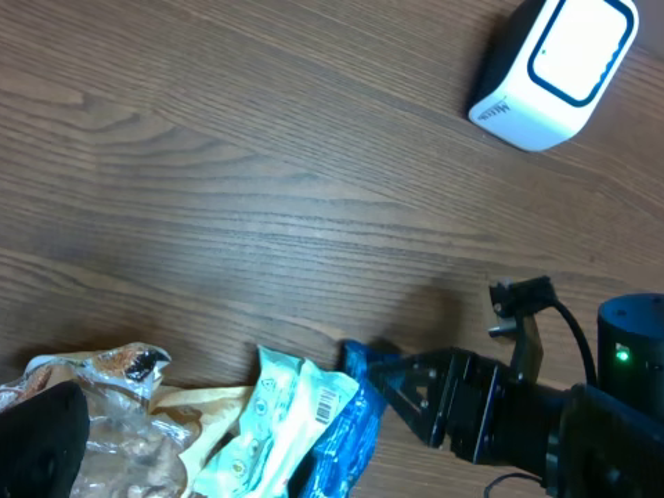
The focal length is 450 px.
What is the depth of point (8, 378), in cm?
31.2
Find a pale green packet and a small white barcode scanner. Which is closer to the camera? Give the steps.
Pale green packet: at (303, 394), depth ≈ 32.6 cm
Small white barcode scanner: at (567, 39), depth ≈ 36.4 cm
Comparison: 32.6 < 36.4
Closer to the camera: pale green packet
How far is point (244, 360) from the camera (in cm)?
36.0
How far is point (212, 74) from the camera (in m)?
0.356
